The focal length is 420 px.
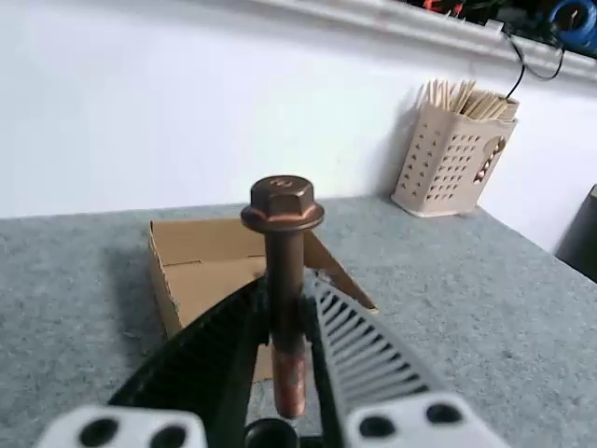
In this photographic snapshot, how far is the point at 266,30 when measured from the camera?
0.441 metres

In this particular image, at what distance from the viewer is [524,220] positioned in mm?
926

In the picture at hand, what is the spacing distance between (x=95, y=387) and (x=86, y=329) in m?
0.055

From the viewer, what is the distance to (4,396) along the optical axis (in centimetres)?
25.8

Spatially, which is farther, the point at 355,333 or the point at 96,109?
the point at 96,109

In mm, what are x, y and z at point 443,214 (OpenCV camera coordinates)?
(224, -14, 650)

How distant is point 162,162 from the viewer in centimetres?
46.1

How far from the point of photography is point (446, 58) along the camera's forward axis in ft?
1.921

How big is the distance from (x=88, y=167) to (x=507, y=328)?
459mm

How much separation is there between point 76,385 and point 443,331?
1.039ft

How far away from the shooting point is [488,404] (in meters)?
0.342

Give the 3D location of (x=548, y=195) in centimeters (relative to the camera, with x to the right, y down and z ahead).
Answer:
(54.7, -6.0, 92.3)

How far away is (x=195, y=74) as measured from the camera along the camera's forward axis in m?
0.429

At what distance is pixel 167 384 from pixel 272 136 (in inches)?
17.76

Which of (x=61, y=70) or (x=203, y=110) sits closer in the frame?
(x=61, y=70)

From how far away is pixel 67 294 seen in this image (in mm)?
343

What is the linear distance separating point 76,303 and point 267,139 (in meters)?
0.279

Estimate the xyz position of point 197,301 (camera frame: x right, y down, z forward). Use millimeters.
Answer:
(-88, 68, 365)

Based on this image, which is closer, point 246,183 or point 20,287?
point 20,287

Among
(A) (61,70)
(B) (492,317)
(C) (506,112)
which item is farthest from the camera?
(C) (506,112)

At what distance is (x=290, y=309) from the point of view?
0.377 feet

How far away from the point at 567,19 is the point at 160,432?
0.947m

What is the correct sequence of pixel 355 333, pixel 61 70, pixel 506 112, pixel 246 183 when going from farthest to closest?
pixel 506 112
pixel 246 183
pixel 61 70
pixel 355 333
